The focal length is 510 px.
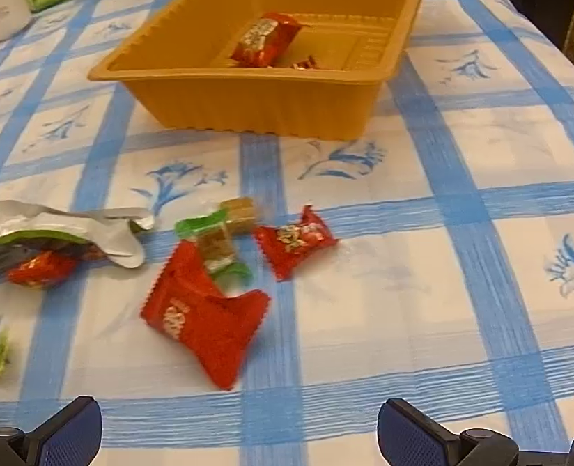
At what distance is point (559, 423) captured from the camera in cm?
19.8

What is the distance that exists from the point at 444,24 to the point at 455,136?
7.78 inches

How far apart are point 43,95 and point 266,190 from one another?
1.023 ft

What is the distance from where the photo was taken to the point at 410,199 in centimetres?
30.5

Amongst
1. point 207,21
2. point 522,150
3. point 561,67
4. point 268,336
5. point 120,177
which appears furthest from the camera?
point 207,21

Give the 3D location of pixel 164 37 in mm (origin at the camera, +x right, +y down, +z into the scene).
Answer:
(-99, -165, 405)

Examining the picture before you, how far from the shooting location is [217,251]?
27.6 cm

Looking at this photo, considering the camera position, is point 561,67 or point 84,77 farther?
point 84,77

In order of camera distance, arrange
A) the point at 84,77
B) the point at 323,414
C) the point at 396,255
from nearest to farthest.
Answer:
the point at 323,414, the point at 396,255, the point at 84,77

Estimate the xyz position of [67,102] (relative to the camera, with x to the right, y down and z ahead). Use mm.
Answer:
(-210, -131, 465)

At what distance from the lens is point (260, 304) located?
0.24 meters

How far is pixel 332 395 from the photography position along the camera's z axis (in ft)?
0.73

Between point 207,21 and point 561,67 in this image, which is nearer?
point 561,67

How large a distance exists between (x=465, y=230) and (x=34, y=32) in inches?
26.11

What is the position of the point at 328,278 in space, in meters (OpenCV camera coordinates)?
(0.022, 0.024, 0.270)

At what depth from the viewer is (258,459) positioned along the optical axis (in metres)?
0.21

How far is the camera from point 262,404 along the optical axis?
225 millimetres

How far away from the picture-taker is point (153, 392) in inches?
9.24

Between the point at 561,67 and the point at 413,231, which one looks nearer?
the point at 413,231

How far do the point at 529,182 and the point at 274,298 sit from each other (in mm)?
177

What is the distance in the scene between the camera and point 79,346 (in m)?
0.26

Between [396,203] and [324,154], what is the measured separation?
0.215 feet

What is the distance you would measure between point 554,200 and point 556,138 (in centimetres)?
6.8
